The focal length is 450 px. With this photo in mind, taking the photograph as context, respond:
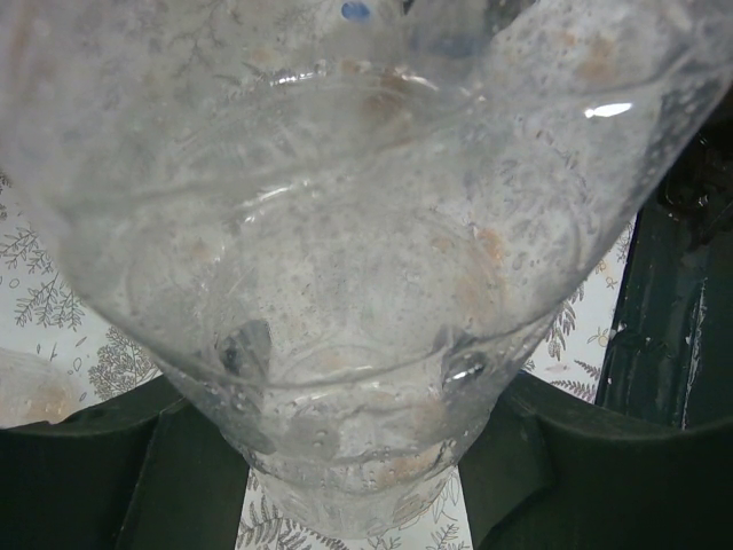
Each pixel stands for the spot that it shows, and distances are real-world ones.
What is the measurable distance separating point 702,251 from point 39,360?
1.727ft

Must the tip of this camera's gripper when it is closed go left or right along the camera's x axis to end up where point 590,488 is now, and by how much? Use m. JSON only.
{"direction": "right", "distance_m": 0.031}

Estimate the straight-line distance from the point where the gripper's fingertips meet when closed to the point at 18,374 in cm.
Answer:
26.5

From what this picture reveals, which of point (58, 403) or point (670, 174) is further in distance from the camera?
point (670, 174)

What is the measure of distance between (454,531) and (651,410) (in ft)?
0.588

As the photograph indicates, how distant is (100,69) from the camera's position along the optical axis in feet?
1.204

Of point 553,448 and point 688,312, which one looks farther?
point 688,312

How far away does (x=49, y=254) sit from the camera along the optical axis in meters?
0.317

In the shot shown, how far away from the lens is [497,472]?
9.2 centimetres

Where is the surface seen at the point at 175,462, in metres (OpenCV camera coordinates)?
(-0.032, 0.032, 0.077)

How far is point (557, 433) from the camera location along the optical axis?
66 mm

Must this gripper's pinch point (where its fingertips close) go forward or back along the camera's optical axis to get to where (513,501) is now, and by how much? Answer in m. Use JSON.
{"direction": "back", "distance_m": 0.067}

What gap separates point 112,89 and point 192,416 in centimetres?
37.0

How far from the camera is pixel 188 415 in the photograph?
3.29 inches

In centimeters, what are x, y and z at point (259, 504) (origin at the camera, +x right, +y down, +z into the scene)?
(-6.3, 14.4, 28.5)

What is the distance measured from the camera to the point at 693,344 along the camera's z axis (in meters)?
0.359

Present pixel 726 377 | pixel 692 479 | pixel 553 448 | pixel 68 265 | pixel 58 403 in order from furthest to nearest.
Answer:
pixel 726 377 → pixel 68 265 → pixel 58 403 → pixel 553 448 → pixel 692 479

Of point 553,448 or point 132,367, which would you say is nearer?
point 553,448

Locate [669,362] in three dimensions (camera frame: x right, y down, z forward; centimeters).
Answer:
(24.8, 6.6, 35.3)

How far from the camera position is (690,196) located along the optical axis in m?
0.397

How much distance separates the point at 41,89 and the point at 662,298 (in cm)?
53.4

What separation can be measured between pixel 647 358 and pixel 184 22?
1.571 feet

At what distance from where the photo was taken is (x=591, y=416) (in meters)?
0.076

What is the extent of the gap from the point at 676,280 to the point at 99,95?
0.503 metres

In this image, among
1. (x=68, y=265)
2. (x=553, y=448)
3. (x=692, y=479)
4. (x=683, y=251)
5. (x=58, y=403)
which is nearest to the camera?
(x=692, y=479)

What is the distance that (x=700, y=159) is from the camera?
409mm

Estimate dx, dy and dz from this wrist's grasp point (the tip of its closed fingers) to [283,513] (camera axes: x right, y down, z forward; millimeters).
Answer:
(-45, 129, 130)
